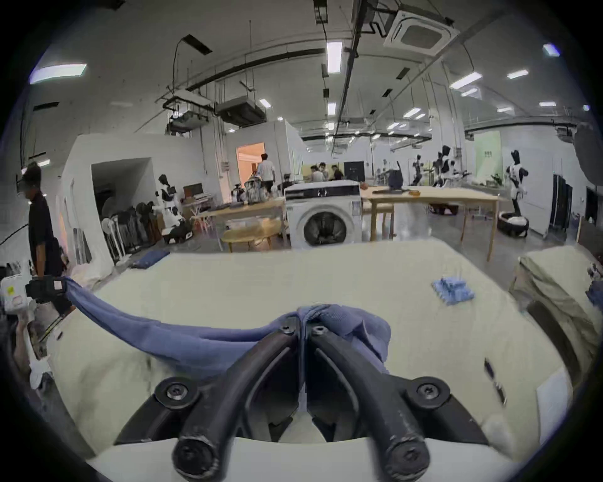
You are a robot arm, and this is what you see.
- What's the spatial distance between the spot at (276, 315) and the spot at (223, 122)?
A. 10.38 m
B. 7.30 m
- B. 7.30 m
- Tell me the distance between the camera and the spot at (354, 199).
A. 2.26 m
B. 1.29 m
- B. 1.29 m
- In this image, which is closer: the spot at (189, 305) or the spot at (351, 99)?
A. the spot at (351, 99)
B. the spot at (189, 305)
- B. the spot at (189, 305)
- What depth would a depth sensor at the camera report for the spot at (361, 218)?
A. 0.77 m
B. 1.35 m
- B. 1.35 m
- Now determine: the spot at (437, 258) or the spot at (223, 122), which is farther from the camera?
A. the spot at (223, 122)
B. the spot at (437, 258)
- A. the spot at (223, 122)
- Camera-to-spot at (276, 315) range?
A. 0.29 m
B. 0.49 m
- B. 0.49 m
